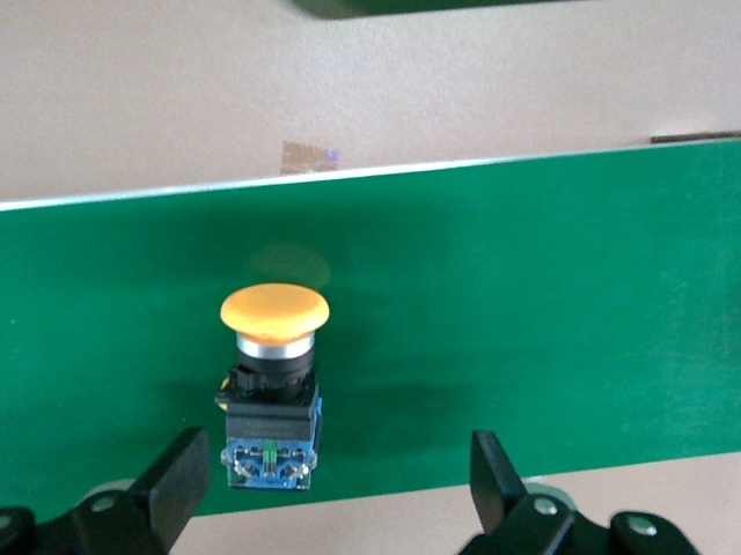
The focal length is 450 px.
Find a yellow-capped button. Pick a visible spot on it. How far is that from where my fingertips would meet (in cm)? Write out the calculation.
Where the fingertips would meet: at (344, 442), depth ≈ 16.4 cm
Yellow-capped button: at (276, 315), depth ≈ 15.6 cm
Ahead = object depth - fingertip depth = 15.6 - 16.4 = -0.8 cm
Right of the fingertips ≈ -2.3 cm
Down from the fingertips ≈ -4.7 cm
Distance = √(ahead² + right² + down²) = √((-0.8)² + (-2.3)² + (-4.7)²) = 5.3 cm
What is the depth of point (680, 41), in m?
0.23
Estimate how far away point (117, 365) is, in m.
0.18
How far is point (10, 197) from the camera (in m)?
0.23
